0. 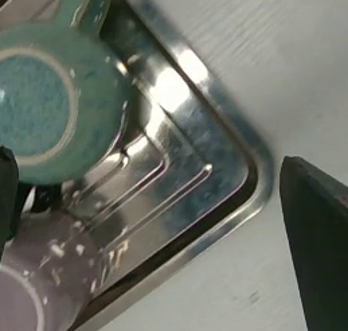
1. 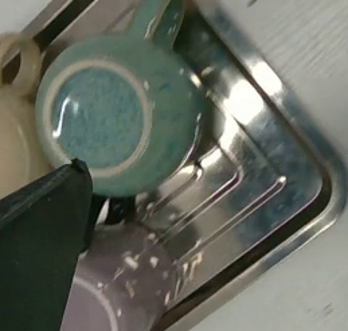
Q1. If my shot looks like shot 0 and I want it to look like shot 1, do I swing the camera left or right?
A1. left

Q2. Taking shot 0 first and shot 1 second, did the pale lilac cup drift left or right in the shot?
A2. right

